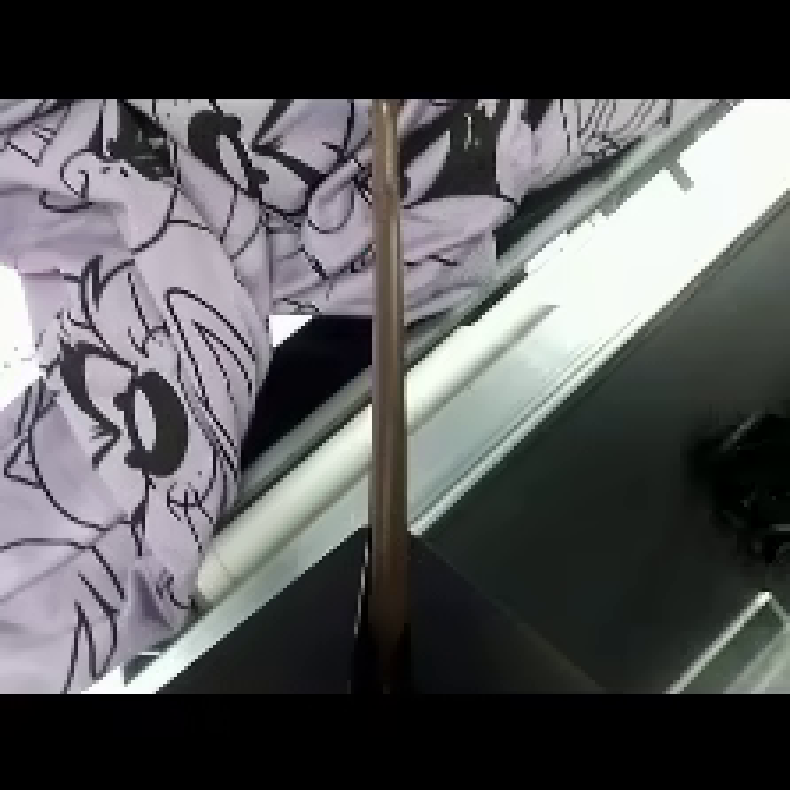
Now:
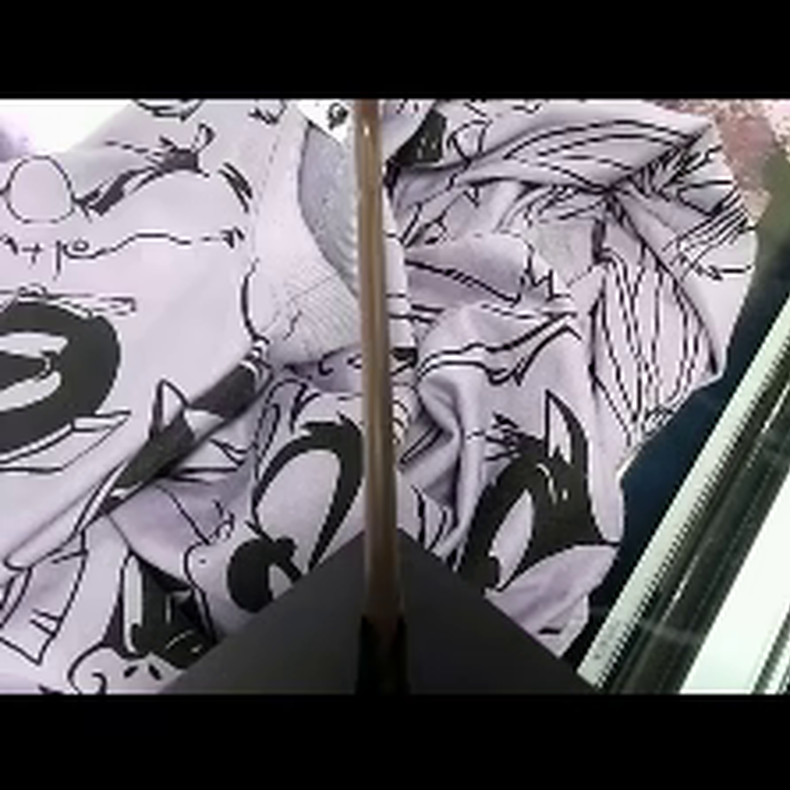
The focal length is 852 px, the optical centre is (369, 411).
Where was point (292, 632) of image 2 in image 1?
on the gripper
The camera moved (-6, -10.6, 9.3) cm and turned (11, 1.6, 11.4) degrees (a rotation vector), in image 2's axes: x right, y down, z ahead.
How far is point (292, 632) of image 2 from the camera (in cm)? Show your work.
Match in image 1: it moves with the camera, so can't triangulate
Depth by eye ≈ 11.6 cm
